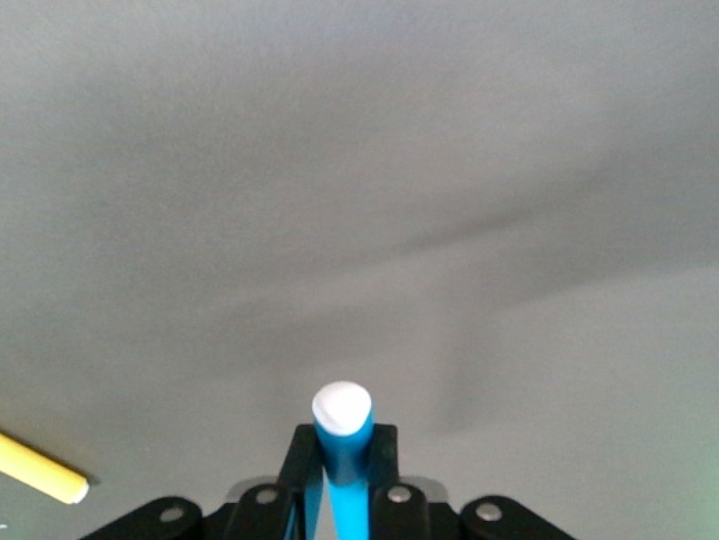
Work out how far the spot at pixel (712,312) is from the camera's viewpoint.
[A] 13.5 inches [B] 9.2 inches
B

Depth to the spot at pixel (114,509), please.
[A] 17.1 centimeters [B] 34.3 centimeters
B

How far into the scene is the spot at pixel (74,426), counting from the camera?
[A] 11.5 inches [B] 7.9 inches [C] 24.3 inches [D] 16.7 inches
A

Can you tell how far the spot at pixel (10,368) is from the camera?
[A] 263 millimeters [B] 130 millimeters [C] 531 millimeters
A

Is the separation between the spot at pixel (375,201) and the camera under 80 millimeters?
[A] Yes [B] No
B

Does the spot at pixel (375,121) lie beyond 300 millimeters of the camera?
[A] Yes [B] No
B

